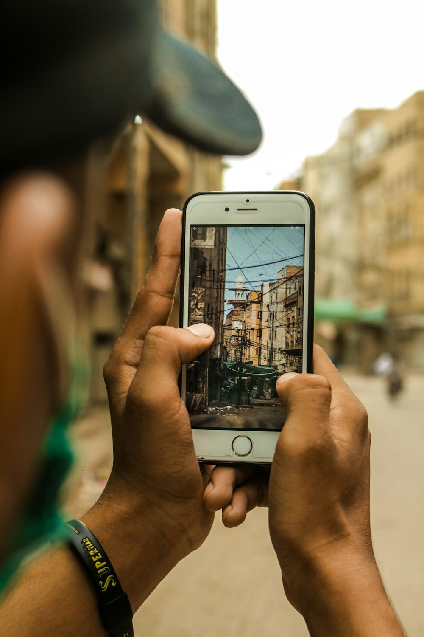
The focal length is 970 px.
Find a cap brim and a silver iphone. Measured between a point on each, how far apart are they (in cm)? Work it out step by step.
Cap brim: at (199, 101), depth ≈ 46.3 cm
Silver iphone: at (244, 315), depth ≈ 47.7 cm
Difference across the image ≈ 10.5 cm
Depth difference = 47.7 - 46.3 = 1.4 cm
Distance = √(difference across the image² + depth difference²) = √(10.5² + 1.4²) = 10.6 cm
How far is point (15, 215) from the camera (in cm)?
27.1
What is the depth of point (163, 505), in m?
0.443
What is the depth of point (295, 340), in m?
0.478
